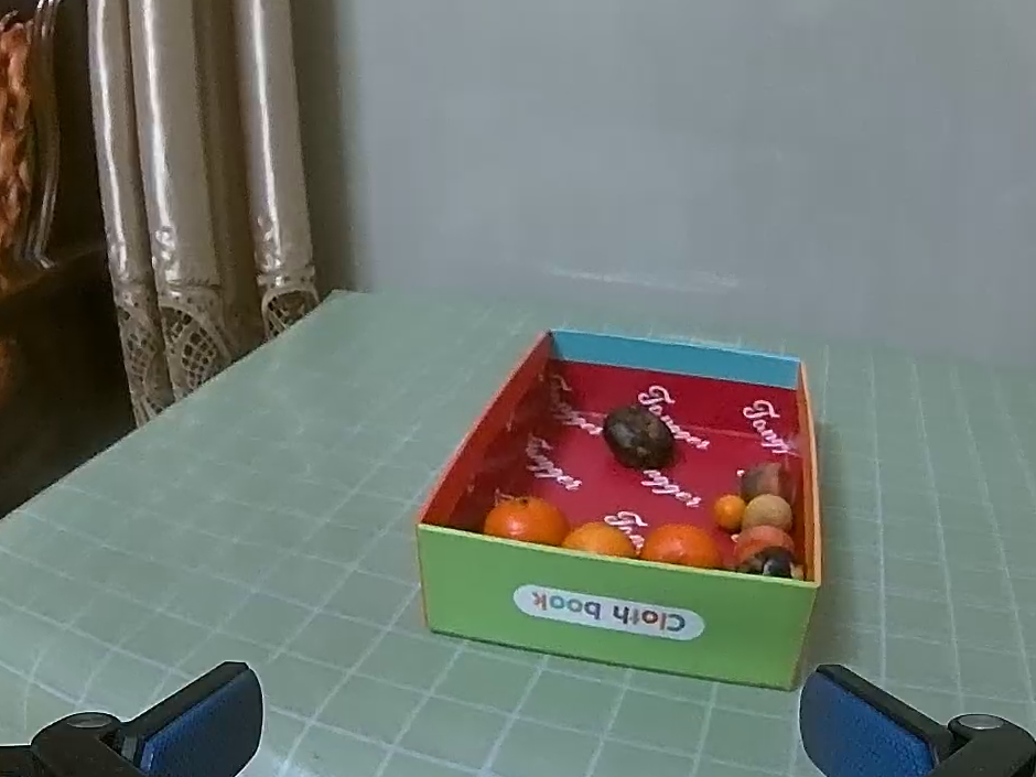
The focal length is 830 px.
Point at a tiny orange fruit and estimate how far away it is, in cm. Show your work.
Pixel: (543, 519)
Opposite edges: (489, 513), (568, 526)
Span in the image = √((568 - 489)² + (526 - 513)²) = 80 px
Real span ≈ 3.8 cm
Distance from the camera = focal length × real span / span in the image = 830 × 3.8 / 80 = 39.4 cm
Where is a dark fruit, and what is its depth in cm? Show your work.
Pixel: (635, 434)
Opposite edges: (604, 436), (672, 436)
Span in the image = 672 - 604 = 68 px
Real span ≈ 4.1 cm
Distance from the camera = focal length × real span / span in the image = 830 × 4.1 / 68 = 50.0 cm
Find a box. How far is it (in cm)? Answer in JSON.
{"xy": [733, 410], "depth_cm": 52.3}
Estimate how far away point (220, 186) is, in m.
0.74
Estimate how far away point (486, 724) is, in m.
0.32
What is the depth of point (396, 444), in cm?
51.8
